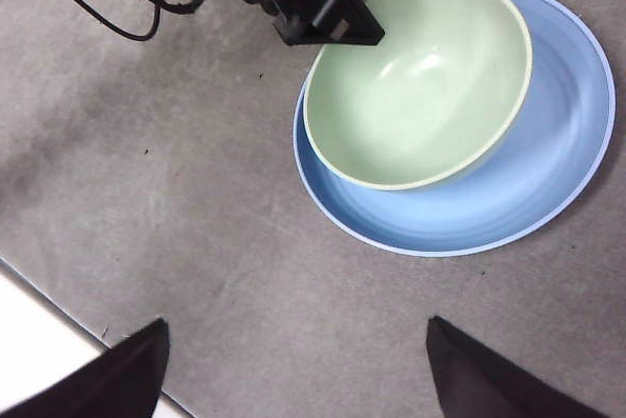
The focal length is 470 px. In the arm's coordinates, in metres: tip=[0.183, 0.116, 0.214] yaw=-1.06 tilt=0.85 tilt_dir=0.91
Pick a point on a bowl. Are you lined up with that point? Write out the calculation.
Bowl: pixel (416, 85)
Spot straight below the gripper: (422, 383)
Error right in the image ≈ 0.015 m
Error up in the image ≈ 0.204 m
Image right, in the arm's axes = (cos(yaw), sin(yaw)) = (cos(-1.06), sin(-1.06)) = (0.489, -0.872)
Image up, in the arm's axes = (-sin(yaw), cos(yaw)) = (0.872, 0.489)
Move = error right × image right + error up × image up = 0.015 × (0.489, -0.872) + 0.204 × (0.872, 0.489) = (0.185, 0.087) m
Target = tip + move = (0.183, 0.116) + (0.185, 0.087) = (0.368, 0.203) m
Length of the move = √(0.185² + 0.087²) = 0.204 m
Lined up (within 0.02 m)? 0.204 ≥ 0.02, so no
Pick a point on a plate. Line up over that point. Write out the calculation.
Plate: pixel (521, 190)
Spot straight below the gripper: (422, 383)
Error right in the image ≈ 0.071 m
Error up in the image ≈ 0.115 m
Image right, in the arm's axes = (cos(yaw), sin(yaw)) = (cos(-1.06), sin(-1.06)) = (0.489, -0.872)
Image up, in the arm's axes = (-sin(yaw), cos(yaw)) = (0.872, 0.489)
Move = error right × image right + error up × image up = 0.071 × (0.489, -0.872) + 0.115 × (0.872, 0.489) = (0.135, -0.006) m
Target = tip + move = (0.183, 0.116) + (0.135, -0.006) = (0.318, 0.110) m
Length of the move = √(0.135² + (-0.006)²) = 0.135 m
Already lined up (within 0.02 m)? 0.135 ≥ 0.02, so no
